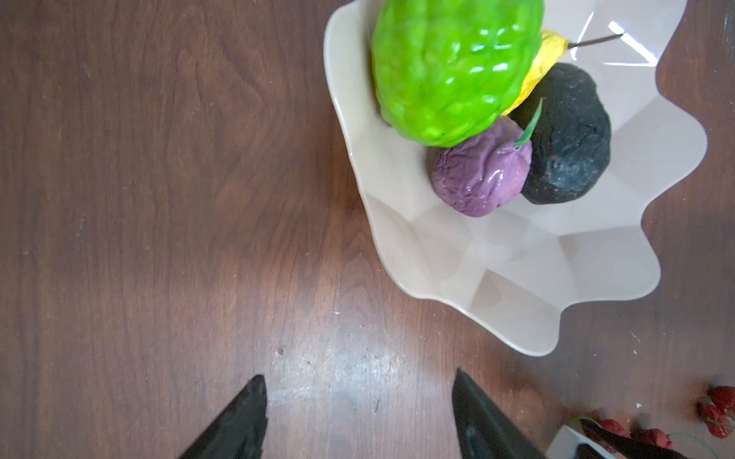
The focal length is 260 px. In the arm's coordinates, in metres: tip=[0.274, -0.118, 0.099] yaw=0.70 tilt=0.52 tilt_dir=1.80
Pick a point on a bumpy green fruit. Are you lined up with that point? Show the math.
Bumpy green fruit: pixel (455, 51)
Going straight down, the gripper lands at: (328, 313)
Offset right in the picture ≈ 0.039 m
Offset up in the picture ≈ 0.119 m
Picture right, in the arm's axes = (cos(yaw), sin(yaw)) = (cos(0.70), sin(0.70)) = (0.765, 0.644)
Picture up, in the arm's axes = (-sin(yaw), cos(yaw)) = (-0.644, 0.765)
Move = offset right * picture right + offset up * picture up = 0.039 * (0.765, 0.644) + 0.119 * (-0.644, 0.765) = (-0.047, 0.116) m
Target = tip + move = (0.274, -0.118) + (-0.047, 0.116) = (0.227, -0.002) m
Length of the move = sqrt((-0.047)^2 + 0.116^2) = 0.125 m
Lined up (within 0.02 m)? 0.125 >= 0.02, so no
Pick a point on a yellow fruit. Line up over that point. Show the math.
Yellow fruit: pixel (555, 43)
Going straight down, the gripper lands at: (328, 313)
Offset right in the picture ≈ 0.118 m
Offset up in the picture ≈ 0.151 m
Picture right, in the arm's axes = (cos(yaw), sin(yaw)) = (cos(0.70), sin(0.70)) = (0.765, 0.644)
Picture up, in the arm's axes = (-sin(yaw), cos(yaw)) = (-0.644, 0.765)
Move = offset right * picture right + offset up * picture up = 0.118 * (0.765, 0.644) + 0.151 * (-0.644, 0.765) = (-0.007, 0.192) m
Target = tip + move = (0.274, -0.118) + (-0.007, 0.192) = (0.267, 0.074) m
Length of the move = sqrt((-0.007)^2 + 0.192^2) = 0.192 m
Lined up before moving (within 0.02 m)? 0.192 >= 0.02, so no
